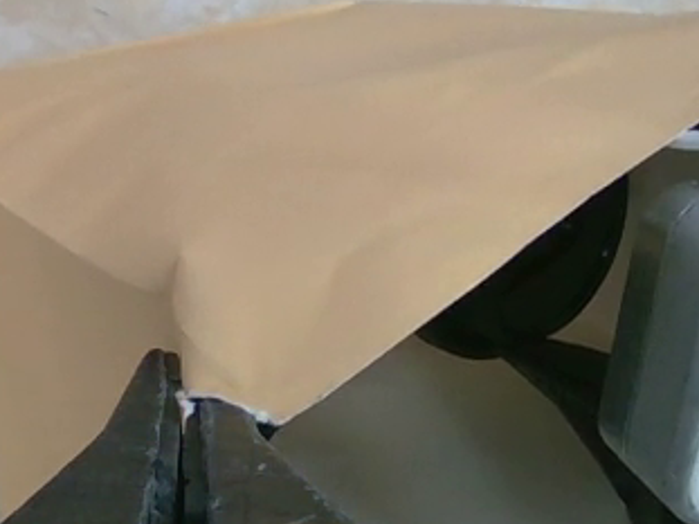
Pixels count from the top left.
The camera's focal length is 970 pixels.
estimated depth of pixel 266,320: 134 mm
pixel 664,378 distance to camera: 138 mm
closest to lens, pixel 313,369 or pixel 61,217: Pixel 313,369
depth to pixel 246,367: 128 mm
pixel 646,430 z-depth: 142 mm
